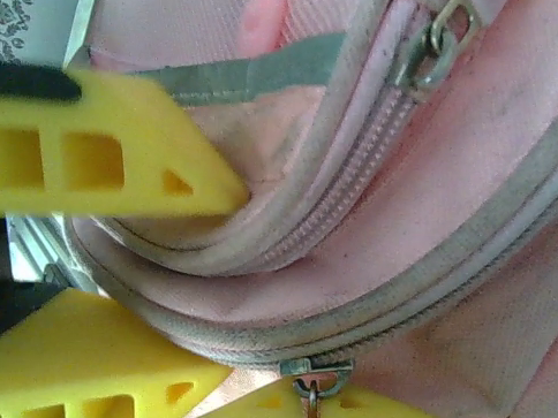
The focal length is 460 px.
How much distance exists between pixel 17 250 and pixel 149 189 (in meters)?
0.678

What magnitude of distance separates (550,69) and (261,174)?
0.183ft

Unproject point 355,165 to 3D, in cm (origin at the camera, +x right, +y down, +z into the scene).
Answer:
(1.4, -0.8, 8.3)

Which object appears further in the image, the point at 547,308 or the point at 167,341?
the point at 167,341

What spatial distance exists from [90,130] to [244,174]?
0.033 metres

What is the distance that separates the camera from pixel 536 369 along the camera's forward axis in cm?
8.2

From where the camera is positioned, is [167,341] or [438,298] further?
[167,341]

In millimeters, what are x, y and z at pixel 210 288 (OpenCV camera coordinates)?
(-15, 17, 99)

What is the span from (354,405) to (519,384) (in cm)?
3.3

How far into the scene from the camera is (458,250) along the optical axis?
7.4 cm

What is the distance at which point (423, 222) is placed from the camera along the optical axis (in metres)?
0.078

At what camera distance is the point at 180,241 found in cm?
10.0

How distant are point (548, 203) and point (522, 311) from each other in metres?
0.023

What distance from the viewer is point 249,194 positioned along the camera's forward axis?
0.309 ft

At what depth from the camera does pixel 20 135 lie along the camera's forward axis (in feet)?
0.269

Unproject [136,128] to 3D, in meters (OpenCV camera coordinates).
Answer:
(-0.025, -0.014, 0.082)

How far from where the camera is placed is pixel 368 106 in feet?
0.262

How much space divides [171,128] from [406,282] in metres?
0.052

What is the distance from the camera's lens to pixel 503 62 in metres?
0.076

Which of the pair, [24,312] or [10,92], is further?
[24,312]

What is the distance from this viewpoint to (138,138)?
82 millimetres
